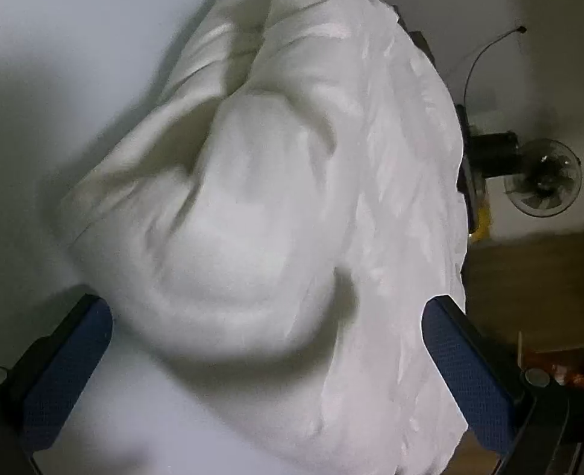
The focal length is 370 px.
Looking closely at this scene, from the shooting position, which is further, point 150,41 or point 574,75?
point 574,75

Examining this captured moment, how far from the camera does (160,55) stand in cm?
11.3

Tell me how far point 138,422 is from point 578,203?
2480mm

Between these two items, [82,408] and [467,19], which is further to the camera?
[467,19]

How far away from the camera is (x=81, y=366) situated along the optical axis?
79 mm

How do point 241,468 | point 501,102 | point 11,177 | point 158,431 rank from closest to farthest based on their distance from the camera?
point 11,177 → point 158,431 → point 241,468 → point 501,102

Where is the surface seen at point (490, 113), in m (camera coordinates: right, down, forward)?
(1.035, -0.601, 1.630)

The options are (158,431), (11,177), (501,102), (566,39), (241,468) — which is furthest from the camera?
(501,102)

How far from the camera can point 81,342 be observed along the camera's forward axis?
7.8cm

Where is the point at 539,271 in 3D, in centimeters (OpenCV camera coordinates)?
(151.6, 25.9, 191.0)

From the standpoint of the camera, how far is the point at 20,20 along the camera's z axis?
6.7 centimetres

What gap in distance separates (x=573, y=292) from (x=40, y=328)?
238.2cm

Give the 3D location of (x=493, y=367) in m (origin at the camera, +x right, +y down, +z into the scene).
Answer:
(0.046, 0.031, 0.072)

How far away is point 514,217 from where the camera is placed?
2.02 meters

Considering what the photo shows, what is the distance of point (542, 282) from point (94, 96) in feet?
7.81

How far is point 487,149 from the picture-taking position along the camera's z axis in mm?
1489

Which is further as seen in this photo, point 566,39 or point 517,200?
point 517,200

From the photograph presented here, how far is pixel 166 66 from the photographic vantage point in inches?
4.58

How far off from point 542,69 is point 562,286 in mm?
1238

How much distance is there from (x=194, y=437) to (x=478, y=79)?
73.62 inches

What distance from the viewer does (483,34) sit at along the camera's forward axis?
1.33 m

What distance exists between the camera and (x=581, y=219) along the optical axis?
184.9 centimetres

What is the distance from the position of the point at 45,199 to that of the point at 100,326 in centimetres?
3.7
